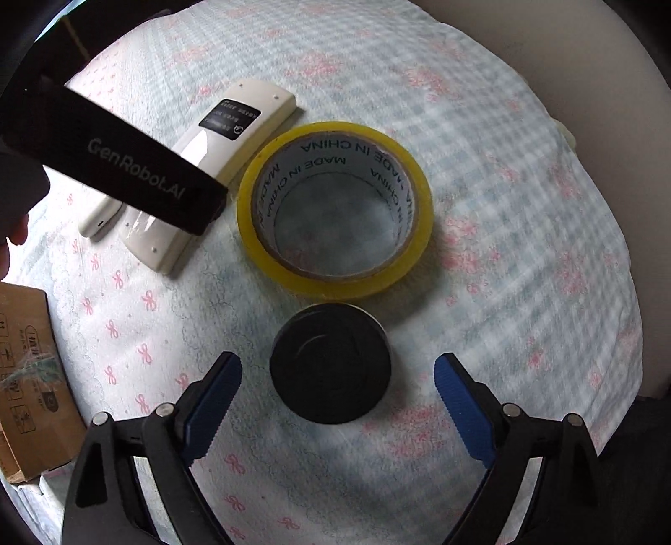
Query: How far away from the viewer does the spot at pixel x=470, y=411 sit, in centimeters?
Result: 7.2 cm
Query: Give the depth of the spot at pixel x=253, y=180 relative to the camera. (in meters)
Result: 0.114 m
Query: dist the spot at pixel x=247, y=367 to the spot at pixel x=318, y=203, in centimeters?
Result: 10.7 cm
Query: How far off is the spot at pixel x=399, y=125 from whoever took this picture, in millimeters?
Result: 158 mm
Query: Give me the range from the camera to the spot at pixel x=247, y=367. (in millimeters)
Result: 138 mm
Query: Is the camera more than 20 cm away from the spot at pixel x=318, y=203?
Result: Nope
